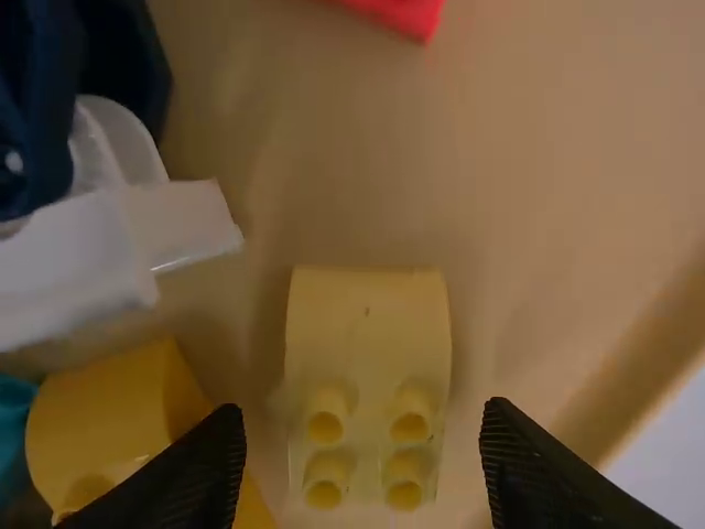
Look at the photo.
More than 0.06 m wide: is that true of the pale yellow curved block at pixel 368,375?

No.

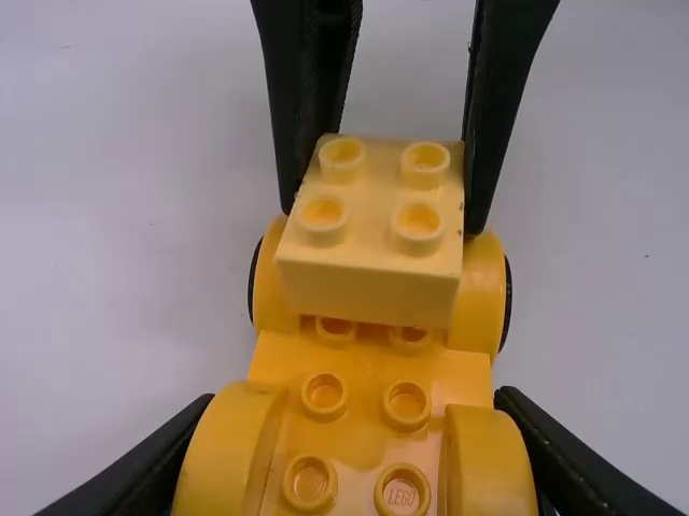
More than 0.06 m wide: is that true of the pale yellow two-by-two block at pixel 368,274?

No.

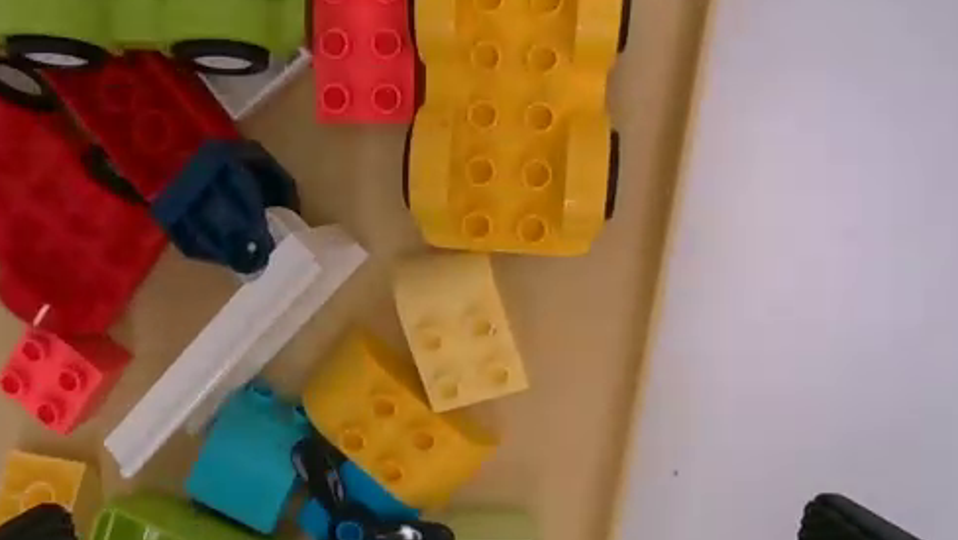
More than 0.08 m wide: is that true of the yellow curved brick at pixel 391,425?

No.

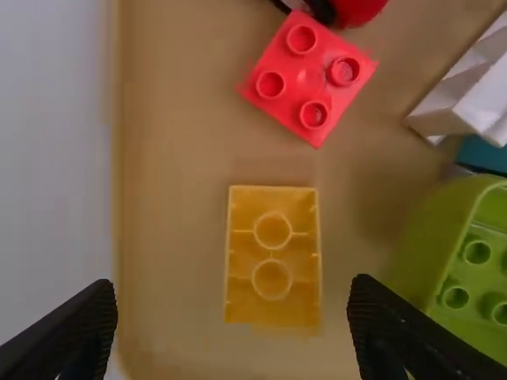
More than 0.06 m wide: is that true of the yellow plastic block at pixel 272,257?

No.

